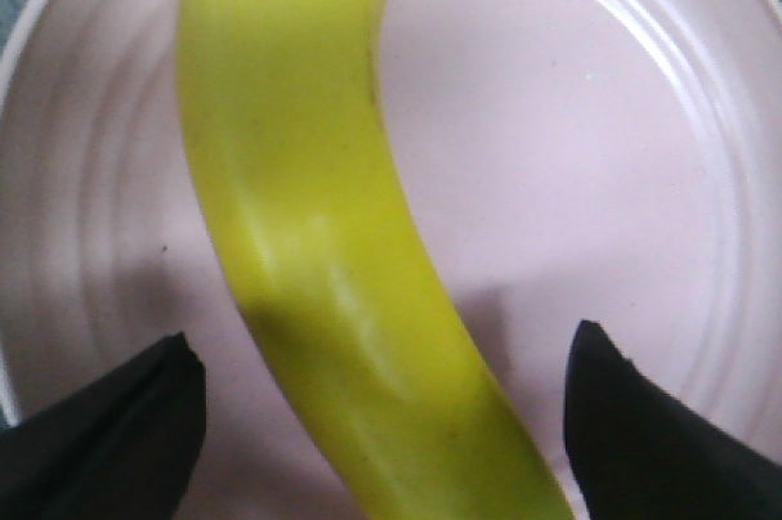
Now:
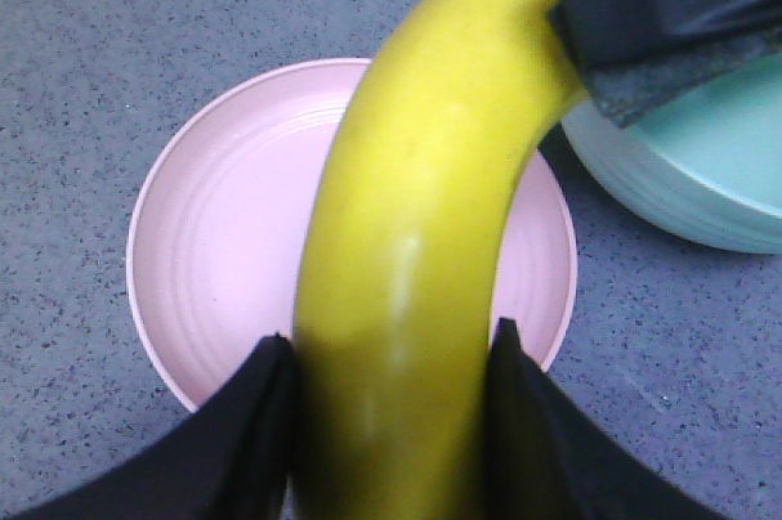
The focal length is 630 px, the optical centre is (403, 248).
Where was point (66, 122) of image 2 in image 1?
out of view
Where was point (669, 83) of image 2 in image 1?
moved
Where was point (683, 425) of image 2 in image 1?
out of view
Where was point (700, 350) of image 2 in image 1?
out of view
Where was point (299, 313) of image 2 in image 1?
moved
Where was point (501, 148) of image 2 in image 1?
moved
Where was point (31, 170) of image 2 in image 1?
out of view
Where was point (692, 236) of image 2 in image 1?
out of view
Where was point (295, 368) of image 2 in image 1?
on the gripper
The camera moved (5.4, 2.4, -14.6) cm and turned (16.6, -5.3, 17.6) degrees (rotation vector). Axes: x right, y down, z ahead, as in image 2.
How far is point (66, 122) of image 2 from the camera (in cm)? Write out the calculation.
Match in image 1: out of view, so can't triangulate
Depth by eye: about 32.4 cm
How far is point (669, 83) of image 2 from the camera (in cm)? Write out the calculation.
Match in image 1: it moved, so can't triangulate
Depth by eye: about 12.2 cm
